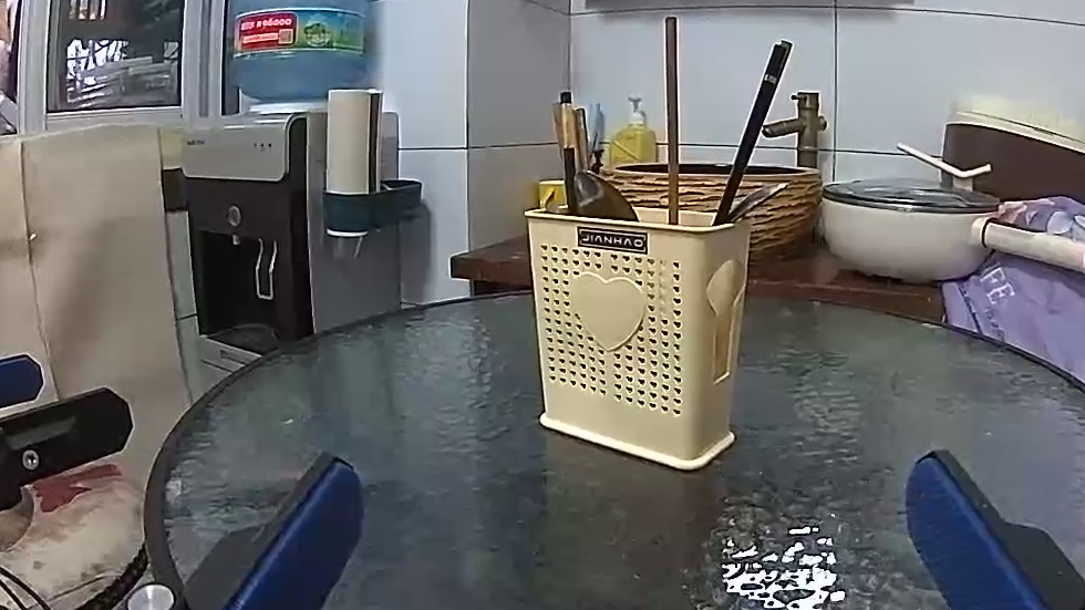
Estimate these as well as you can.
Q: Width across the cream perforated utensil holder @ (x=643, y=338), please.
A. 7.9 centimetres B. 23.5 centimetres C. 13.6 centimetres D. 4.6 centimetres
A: C. 13.6 centimetres
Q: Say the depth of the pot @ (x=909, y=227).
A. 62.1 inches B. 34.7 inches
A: B. 34.7 inches
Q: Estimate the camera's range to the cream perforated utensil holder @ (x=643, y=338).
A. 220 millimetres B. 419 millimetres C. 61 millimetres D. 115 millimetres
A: B. 419 millimetres
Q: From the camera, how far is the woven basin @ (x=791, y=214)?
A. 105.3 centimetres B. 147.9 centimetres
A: A. 105.3 centimetres
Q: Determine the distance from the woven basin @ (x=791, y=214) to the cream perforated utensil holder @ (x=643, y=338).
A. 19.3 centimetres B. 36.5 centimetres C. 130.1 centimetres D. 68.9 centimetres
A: D. 68.9 centimetres
